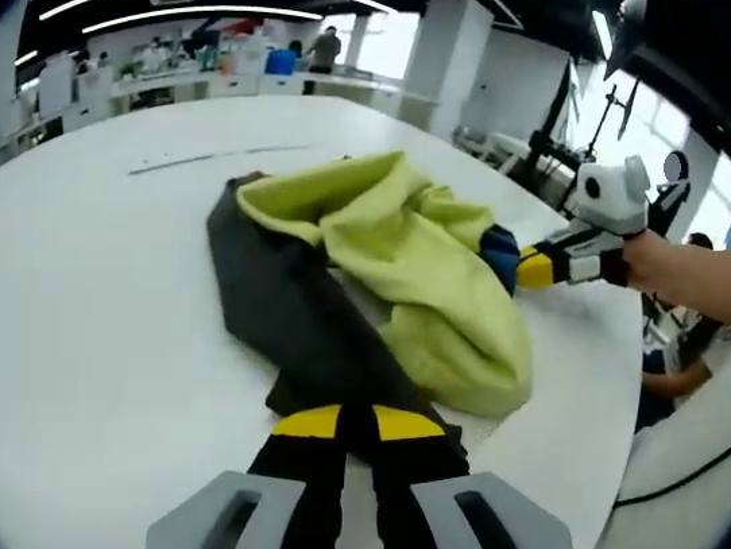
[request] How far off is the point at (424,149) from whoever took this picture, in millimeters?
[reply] The depth is 583 millimeters.
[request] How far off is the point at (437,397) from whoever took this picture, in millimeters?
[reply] The depth is 144 millimeters.
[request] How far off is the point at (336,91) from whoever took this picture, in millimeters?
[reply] The depth is 2835 millimeters.
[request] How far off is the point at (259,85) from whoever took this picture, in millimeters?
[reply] The depth is 1788 millimeters.
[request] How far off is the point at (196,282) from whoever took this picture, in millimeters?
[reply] The depth is 172 millimeters.
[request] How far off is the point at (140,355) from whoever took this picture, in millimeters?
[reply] The depth is 122 millimeters.
